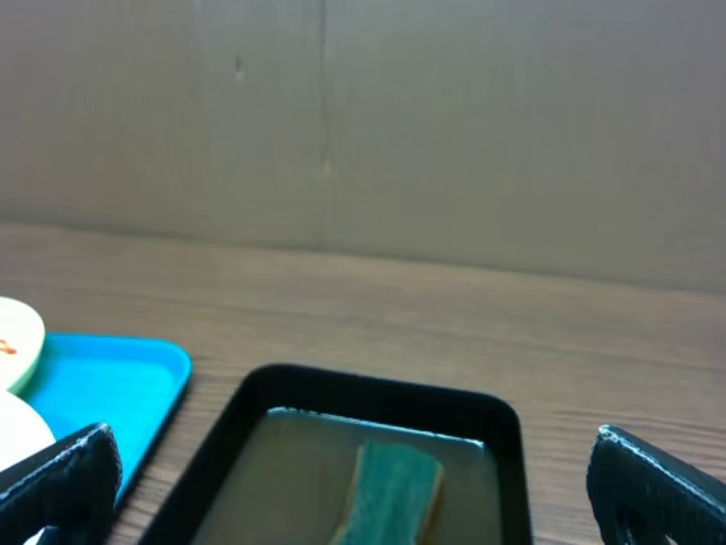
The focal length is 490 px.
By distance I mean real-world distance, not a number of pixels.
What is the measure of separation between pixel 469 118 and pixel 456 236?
5.60 inches

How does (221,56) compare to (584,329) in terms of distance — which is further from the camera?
(221,56)

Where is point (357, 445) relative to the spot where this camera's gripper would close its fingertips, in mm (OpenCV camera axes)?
(-1, 86, 246)

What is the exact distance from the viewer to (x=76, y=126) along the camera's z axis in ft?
2.086

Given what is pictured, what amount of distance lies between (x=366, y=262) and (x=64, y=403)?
0.369 meters

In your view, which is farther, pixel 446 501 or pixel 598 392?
pixel 598 392

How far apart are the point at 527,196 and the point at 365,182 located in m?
0.191

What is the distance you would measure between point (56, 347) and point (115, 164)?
12.41 inches

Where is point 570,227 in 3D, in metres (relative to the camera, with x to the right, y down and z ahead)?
(0.244, -0.052, 0.581)

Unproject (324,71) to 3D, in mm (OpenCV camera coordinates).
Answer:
(-44, -226, 551)

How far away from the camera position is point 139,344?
16.59 inches

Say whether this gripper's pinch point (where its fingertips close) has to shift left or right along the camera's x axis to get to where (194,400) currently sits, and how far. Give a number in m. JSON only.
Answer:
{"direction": "left", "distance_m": 0.130}

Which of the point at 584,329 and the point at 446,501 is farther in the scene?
the point at 584,329

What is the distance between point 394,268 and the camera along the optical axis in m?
0.618

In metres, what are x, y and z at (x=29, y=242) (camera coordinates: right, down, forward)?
(-0.453, -0.040, 0.651)

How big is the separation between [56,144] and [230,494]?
1.895 ft

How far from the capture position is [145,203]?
669 millimetres

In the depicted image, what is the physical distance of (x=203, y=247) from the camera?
65.9 centimetres

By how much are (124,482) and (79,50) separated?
53.4cm

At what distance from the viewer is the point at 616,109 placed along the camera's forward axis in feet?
1.694

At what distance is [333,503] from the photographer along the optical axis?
0.982 feet

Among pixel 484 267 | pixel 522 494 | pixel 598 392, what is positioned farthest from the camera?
pixel 484 267

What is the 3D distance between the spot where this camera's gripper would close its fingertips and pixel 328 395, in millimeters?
271

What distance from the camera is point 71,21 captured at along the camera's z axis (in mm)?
575

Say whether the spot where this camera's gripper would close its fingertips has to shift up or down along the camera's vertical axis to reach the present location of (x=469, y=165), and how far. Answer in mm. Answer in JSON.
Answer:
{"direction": "up", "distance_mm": 158}

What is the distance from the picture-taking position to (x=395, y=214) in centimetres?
61.3

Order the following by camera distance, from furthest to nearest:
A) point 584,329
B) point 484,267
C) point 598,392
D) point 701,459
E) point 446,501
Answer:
point 484,267, point 584,329, point 598,392, point 701,459, point 446,501
